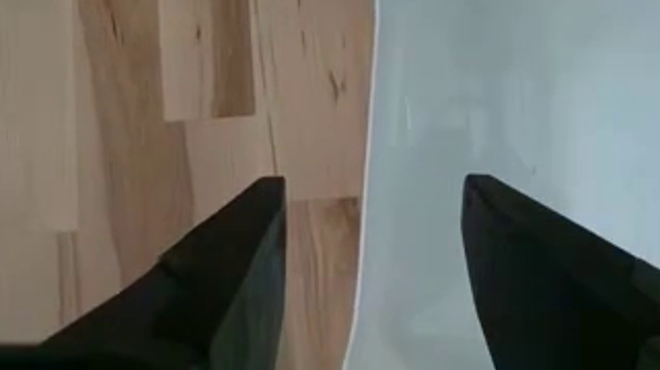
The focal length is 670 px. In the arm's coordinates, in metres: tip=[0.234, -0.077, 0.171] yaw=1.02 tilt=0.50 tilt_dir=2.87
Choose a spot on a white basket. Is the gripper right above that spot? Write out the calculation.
White basket: at (597, 40)
Going straight down, the gripper lands at: (411, 192)
Gap right in the picture ~ 0.083 m
Gap up in the picture ~ 0.066 m
Picture right, in the arm's axes = (cos(yaw), sin(yaw)) = (cos(1.02), sin(1.02)) = (0.523, 0.852)
Picture up, in the arm's axes = (-sin(yaw), cos(yaw)) = (-0.852, 0.523)
Move = gap right * picture right + gap up * picture up = 0.083 * (0.523, 0.852) + 0.066 * (-0.852, 0.523) = (-0.013, 0.105) m
Goal = tip + move = (0.234, -0.077) + (-0.013, 0.105) = (0.221, 0.028) m
Length of the move = sqrt((-0.013)**2 + 0.105**2) = 0.106 m
Lined up (within 0.02 m)? 0.106 >= 0.02, so no
